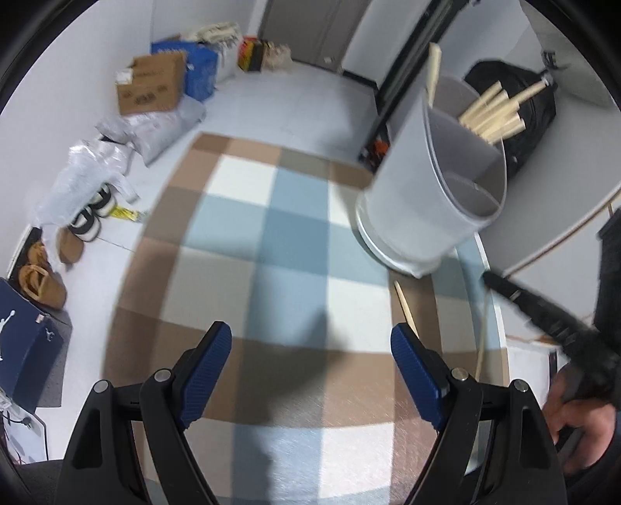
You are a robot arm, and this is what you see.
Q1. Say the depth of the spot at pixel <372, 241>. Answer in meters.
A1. 0.218 m

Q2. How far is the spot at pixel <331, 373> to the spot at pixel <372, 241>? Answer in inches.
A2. 4.9 in

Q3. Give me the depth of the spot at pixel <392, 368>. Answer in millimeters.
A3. 181 mm

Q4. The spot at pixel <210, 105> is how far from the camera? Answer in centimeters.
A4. 91.5 cm

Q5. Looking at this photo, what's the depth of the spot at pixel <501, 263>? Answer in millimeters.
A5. 351 mm

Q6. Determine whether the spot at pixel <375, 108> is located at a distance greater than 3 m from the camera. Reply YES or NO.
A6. NO

